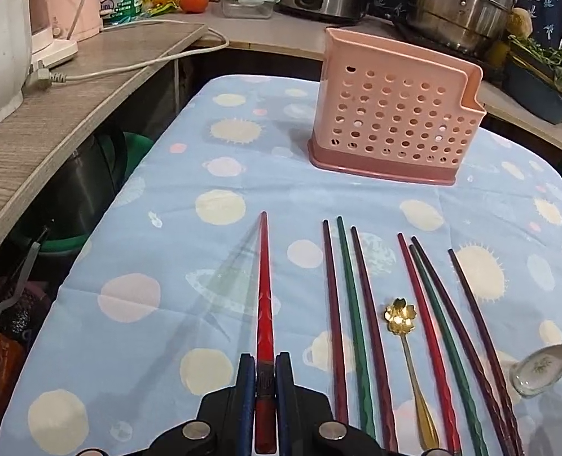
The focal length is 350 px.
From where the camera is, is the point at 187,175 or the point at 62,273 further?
the point at 62,273

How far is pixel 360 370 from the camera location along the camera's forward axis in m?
0.22

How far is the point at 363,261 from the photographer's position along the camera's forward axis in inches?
11.32

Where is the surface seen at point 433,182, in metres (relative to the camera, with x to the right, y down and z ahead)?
(0.183, -0.059, 0.389)

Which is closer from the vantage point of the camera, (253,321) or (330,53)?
(253,321)

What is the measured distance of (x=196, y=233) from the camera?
0.947 ft

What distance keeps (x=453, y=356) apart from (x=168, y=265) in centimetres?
23.6

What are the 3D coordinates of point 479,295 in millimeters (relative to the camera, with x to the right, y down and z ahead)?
(185, 56, 280)

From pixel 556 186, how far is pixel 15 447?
30.94 inches

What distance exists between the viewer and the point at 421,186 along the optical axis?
0.38 metres

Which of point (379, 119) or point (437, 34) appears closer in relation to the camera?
point (379, 119)

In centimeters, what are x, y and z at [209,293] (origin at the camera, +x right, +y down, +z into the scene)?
(-5.3, 4.8, 25.0)

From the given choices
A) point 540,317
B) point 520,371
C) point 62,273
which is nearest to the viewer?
point 520,371

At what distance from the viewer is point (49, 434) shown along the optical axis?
0.16 m

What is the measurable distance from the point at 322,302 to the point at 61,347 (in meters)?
0.20

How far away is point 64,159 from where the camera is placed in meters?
0.27

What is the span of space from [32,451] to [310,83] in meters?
0.60

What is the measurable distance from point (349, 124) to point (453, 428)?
291 mm

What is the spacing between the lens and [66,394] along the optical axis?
7.01 inches

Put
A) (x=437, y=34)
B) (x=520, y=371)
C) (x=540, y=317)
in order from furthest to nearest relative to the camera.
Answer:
(x=437, y=34) > (x=540, y=317) > (x=520, y=371)

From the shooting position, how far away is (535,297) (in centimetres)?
28.4

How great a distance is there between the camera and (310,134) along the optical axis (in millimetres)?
429

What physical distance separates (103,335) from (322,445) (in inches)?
7.85
